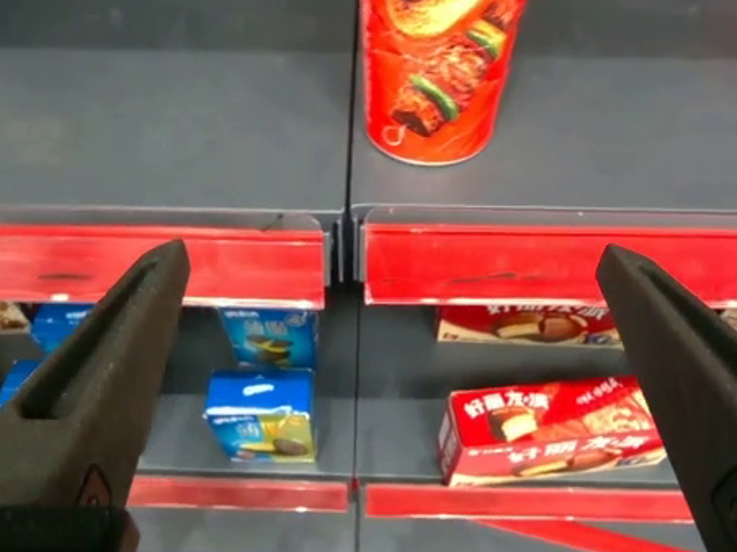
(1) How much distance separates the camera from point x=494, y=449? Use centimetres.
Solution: Looks like 49.1 centimetres.
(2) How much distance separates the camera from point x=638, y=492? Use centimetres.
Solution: Looks like 56.8 centimetres.
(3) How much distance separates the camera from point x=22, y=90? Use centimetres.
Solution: Looks like 31.0 centimetres.
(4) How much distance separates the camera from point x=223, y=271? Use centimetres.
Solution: Looks like 25.4 centimetres.
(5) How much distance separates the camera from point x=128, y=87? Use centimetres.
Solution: Looks like 31.0 centimetres.
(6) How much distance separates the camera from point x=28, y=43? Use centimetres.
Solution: Looks like 33.9 centimetres.
